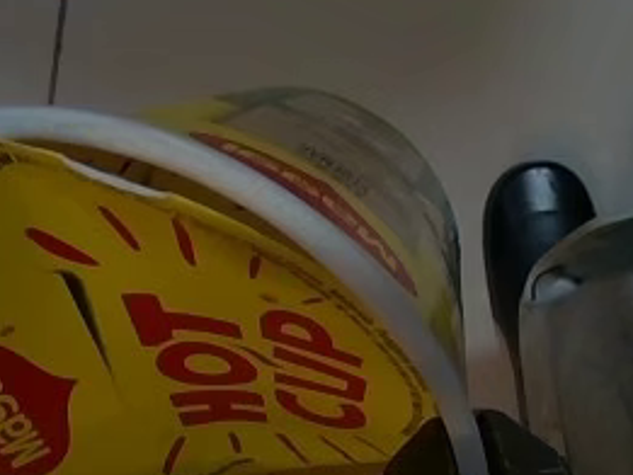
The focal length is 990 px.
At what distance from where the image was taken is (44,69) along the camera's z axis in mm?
643

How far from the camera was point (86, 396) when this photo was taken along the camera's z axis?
134mm

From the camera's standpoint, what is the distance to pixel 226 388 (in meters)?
0.142

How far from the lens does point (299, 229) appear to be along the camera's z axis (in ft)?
0.288

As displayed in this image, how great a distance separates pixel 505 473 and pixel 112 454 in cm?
7.3

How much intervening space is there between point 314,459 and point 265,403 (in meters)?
0.016

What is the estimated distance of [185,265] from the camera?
121 mm

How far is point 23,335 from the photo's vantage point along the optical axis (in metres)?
0.123

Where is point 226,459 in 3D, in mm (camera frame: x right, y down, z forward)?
(-14, 34, 150)

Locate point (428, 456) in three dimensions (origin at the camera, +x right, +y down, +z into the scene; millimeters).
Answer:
(10, 20, 88)

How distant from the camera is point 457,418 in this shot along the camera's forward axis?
0.301 feet

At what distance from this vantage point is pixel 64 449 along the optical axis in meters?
0.136

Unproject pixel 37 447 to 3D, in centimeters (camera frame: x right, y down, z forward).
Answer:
(-3.7, 2.8, 13.3)

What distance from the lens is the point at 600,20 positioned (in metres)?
0.597
